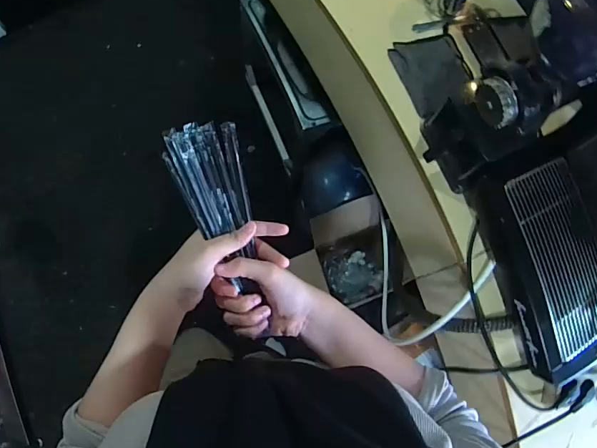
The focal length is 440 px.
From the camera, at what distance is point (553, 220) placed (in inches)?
21.12

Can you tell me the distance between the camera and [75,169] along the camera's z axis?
1553 mm

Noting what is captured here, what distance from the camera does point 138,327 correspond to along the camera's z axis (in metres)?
0.408

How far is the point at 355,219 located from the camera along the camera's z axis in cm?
123.1

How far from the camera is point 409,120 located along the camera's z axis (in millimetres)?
654

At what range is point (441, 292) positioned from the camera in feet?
2.374

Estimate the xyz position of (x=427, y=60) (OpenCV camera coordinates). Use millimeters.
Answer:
(221, -256, 657)

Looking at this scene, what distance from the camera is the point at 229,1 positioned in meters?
1.728

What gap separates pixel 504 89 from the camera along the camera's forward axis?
45.2 cm

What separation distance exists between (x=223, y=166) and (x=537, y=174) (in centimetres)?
43.1

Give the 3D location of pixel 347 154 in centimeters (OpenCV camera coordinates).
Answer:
(14.4, -19.6, 124.1)

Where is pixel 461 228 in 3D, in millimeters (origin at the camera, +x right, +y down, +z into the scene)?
(241, 7, 612)

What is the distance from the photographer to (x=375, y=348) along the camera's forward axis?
1.513 feet
